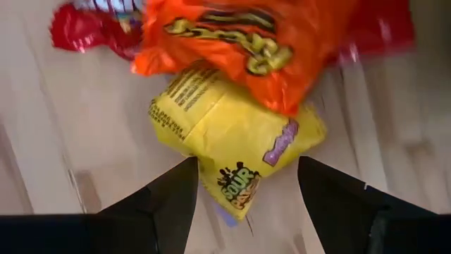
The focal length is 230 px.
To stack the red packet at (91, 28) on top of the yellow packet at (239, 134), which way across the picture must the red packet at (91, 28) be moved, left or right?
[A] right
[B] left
A
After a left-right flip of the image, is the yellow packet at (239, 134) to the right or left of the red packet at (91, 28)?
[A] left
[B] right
A
